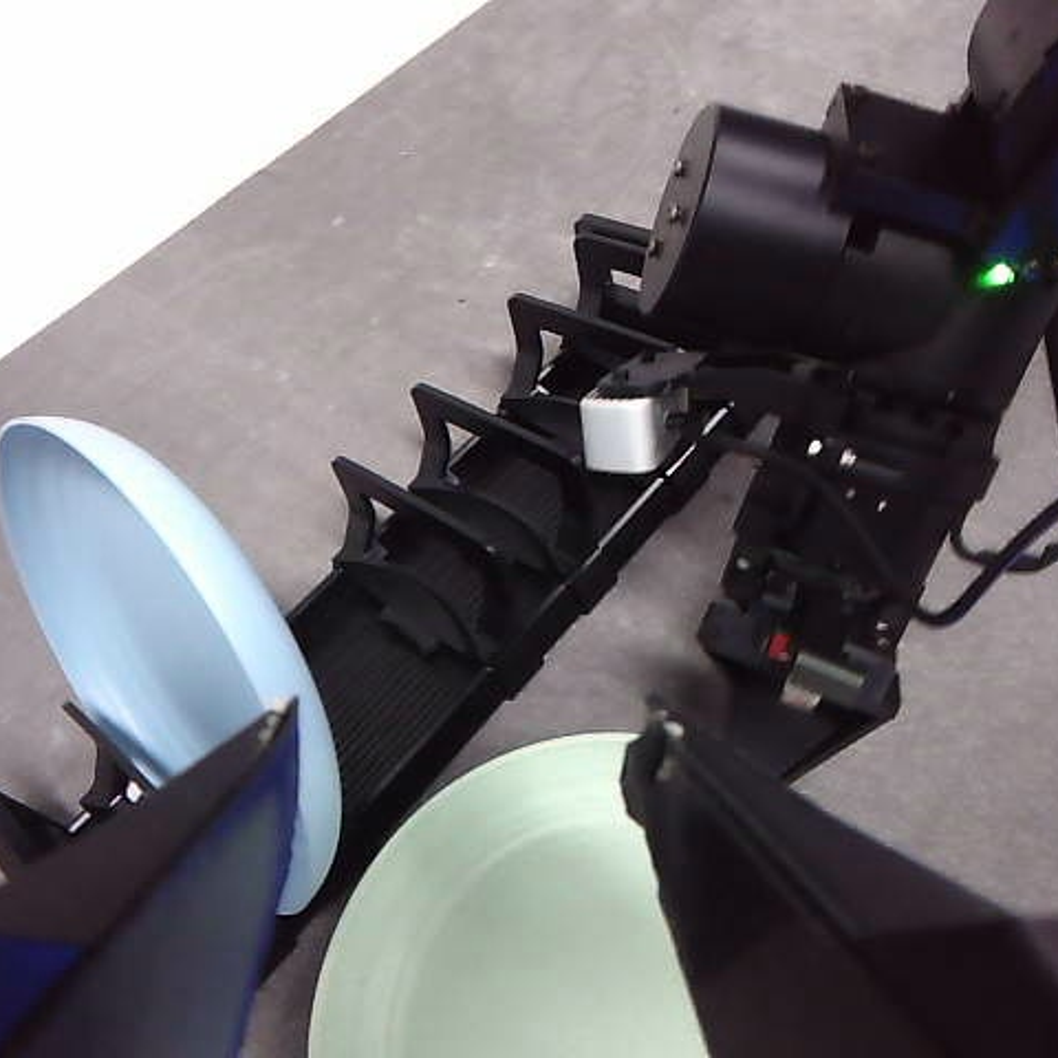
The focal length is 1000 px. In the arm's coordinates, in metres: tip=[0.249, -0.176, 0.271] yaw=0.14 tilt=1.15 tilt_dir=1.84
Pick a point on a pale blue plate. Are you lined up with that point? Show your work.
Pale blue plate: pixel (175, 649)
Where the gripper would land if lowered vertically: below the image
Error right in the image ≈ -0.172 m
Error up in the image ≈ 0.175 m
Image right, in the arm's axes = (cos(yaw), sin(yaw)) = (cos(0.14), sin(0.14)) = (0.990, 0.140)
Image up, in the arm's axes = (-sin(yaw), cos(yaw)) = (-0.140, 0.990)
Move = error right × image right + error up × image up = -0.172 × (0.990, 0.140) + 0.175 × (-0.140, 0.990) = (-0.195, 0.149) m
Target = tip + move = (0.249, -0.176) + (-0.195, 0.149) = (0.054, -0.027) m
Distance to move = √((-0.195)² + 0.149²) = 0.245 m
Lined up (within 0.02 m)? 0.245 ≥ 0.02, so no
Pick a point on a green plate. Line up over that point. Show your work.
Green plate: pixel (503, 931)
Where the gripper would land if lowered vertically: below the image
Error right in the image ≈ -0.062 m
Error up in the image ≈ 0.083 m
Image right, in the arm's axes = (cos(yaw), sin(yaw)) = (cos(0.14), sin(0.14)) = (0.990, 0.140)
Image up, in the arm's axes = (-sin(yaw), cos(yaw)) = (-0.140, 0.990)
Move = error right × image right + error up × image up = -0.062 × (0.990, 0.140) + 0.083 × (-0.140, 0.990) = (-0.073, 0.073) m
Target = tip + move = (0.249, -0.176) + (-0.073, 0.073) = (0.176, -0.103) m
Distance to move = √((-0.073)² + 0.073²) = 0.103 m
Already lined up (within 0.02 m)? 0.103 ≥ 0.02, so no
